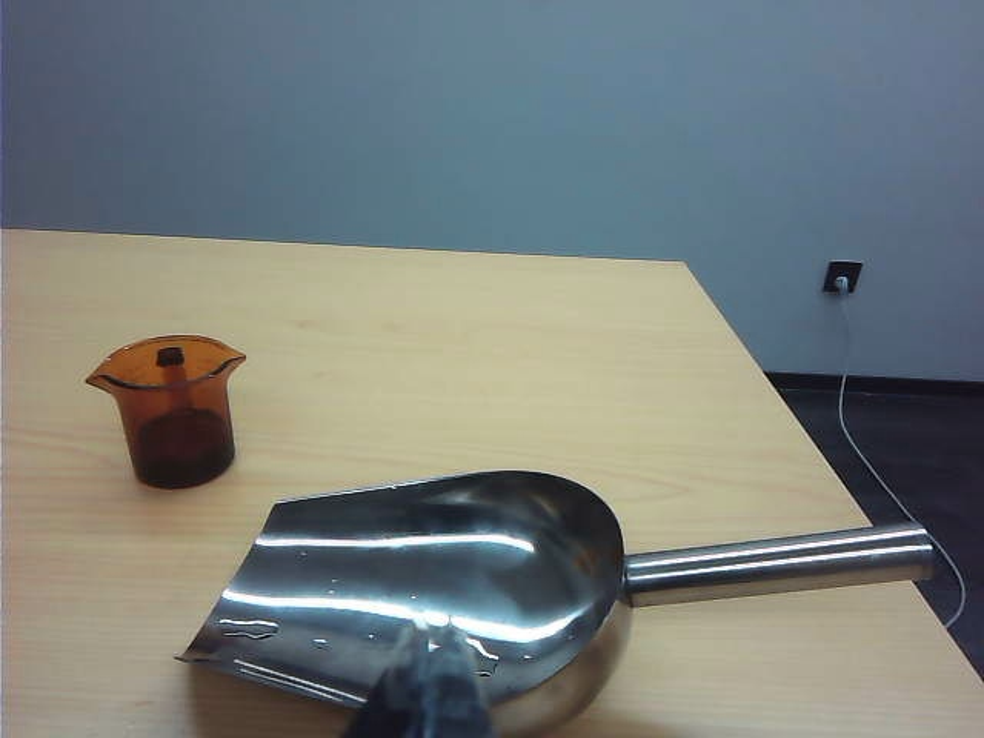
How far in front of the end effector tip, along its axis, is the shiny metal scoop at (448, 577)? 5.6 inches
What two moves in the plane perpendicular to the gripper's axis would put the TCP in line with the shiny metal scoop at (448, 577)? 0.6 inches to the left and 5.8 inches down
